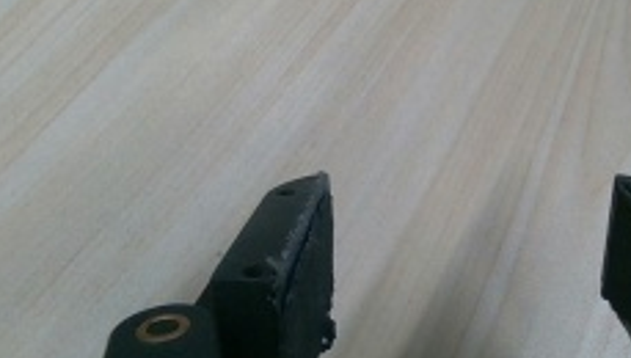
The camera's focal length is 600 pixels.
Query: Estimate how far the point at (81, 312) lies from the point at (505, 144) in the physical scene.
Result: 4.0 in
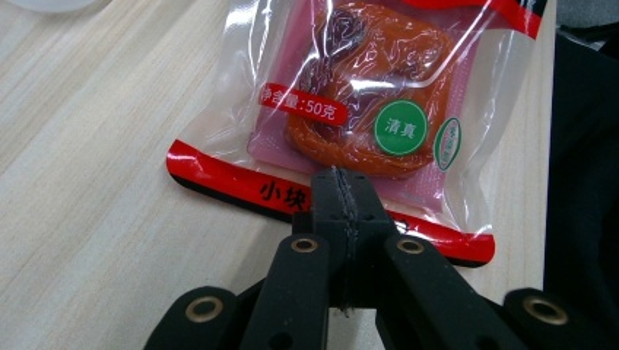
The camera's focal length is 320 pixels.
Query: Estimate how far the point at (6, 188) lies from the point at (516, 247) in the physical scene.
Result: 7.1 in
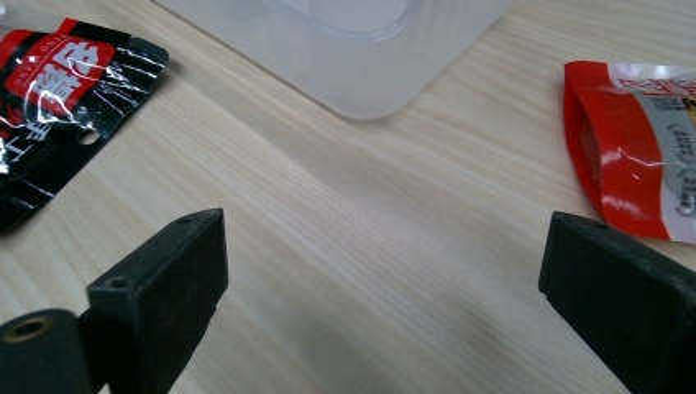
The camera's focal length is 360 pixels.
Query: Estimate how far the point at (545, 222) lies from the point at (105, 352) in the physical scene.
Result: 5.5 in
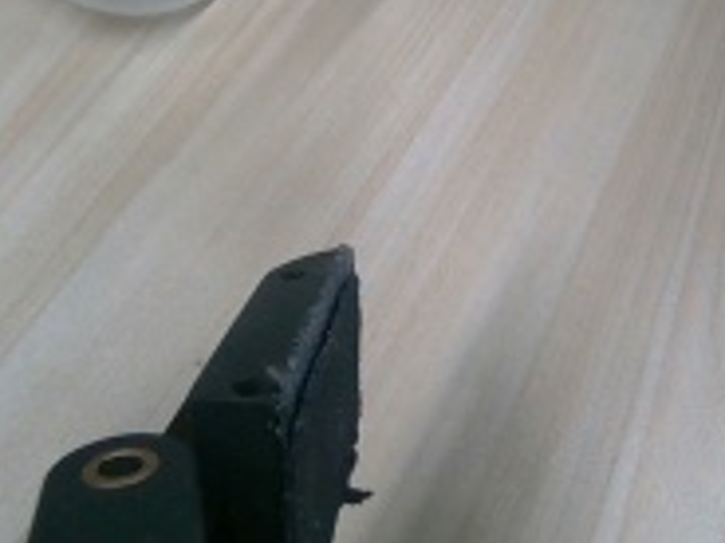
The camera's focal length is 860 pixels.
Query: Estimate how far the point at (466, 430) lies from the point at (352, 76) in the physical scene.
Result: 3.3 in
